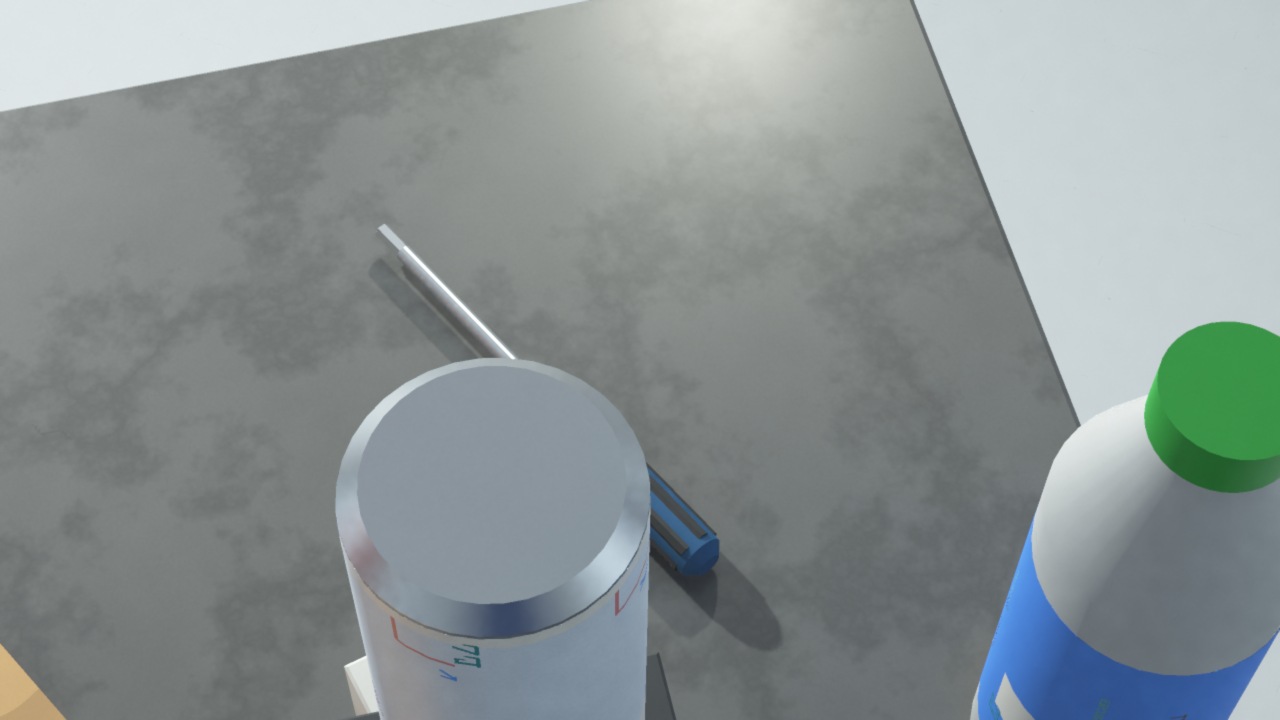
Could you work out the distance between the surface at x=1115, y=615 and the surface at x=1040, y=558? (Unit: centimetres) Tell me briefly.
Around 2.4 cm.

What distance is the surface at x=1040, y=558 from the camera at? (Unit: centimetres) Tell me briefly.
Maybe 49.4 cm.

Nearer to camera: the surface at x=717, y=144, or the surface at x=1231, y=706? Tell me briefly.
The surface at x=1231, y=706, by the look of it.

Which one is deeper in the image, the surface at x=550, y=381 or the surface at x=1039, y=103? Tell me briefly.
The surface at x=1039, y=103, by depth.

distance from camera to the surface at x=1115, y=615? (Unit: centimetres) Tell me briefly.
47.5 cm.

